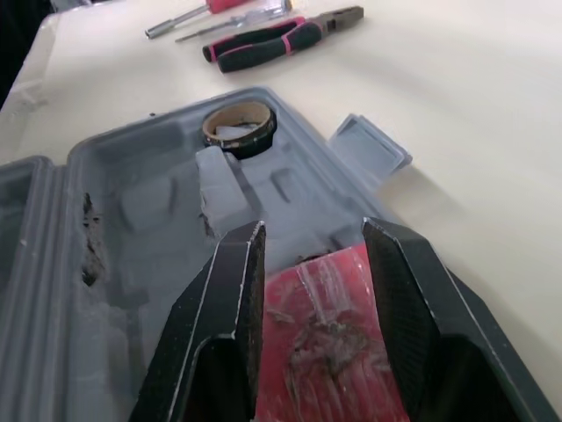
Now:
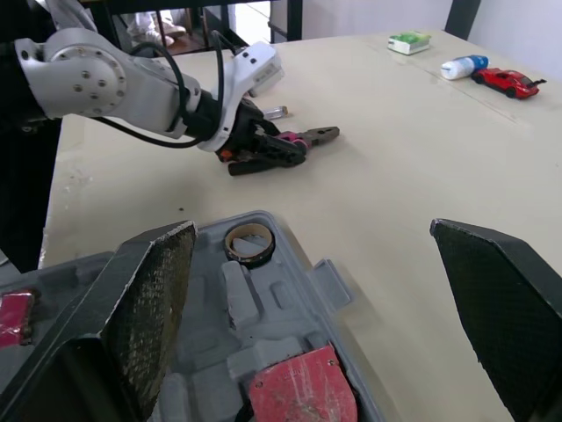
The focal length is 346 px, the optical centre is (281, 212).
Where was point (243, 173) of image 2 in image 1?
[237, 69]
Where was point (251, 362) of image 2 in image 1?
hidden
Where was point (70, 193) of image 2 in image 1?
[18, 118]
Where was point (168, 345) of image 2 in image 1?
on the gripper
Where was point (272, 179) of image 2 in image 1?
[274, 68]
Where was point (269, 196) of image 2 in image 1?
[269, 84]
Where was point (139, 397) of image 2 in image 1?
on the gripper
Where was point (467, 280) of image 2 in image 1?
on the gripper
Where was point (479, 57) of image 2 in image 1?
out of view
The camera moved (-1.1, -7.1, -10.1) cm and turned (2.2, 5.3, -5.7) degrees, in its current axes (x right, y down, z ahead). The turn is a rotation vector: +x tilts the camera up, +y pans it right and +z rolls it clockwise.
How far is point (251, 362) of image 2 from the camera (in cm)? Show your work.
In image 1: hidden, so can't triangulate
Depth by eye: about 22.2 cm
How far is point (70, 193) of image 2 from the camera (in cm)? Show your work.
In image 1: (18, 118)
Lens distortion: small
With the camera's turn undone = (18, 118) rotated by (-2.2, -5.3, 5.7) degrees = (-22, 96)
Parallax in y = 96 - 193 = -97 px
Pixels from centre = 96 - 212 = -116 px
Depth = (focal length * move down - pixels from centre * move ahead) / parallax = (346 * (-7.1) - (-116) * (-10.1)) / (-97) = (-2456.6 - 1171.6) / (-97) = -3628.2 / (-97) = 37.4 cm
